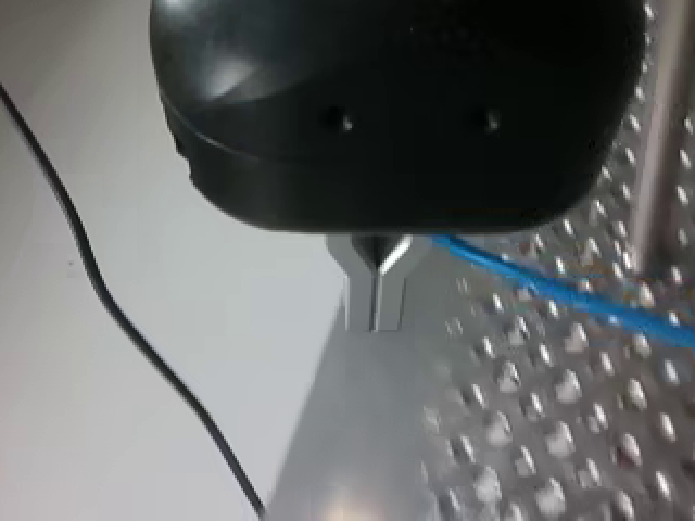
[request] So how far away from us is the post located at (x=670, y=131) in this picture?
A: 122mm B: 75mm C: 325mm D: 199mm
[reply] D
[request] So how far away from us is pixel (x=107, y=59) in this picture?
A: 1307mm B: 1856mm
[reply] B
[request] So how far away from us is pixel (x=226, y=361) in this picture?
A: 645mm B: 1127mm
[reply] B
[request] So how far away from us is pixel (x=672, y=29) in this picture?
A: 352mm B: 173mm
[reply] B
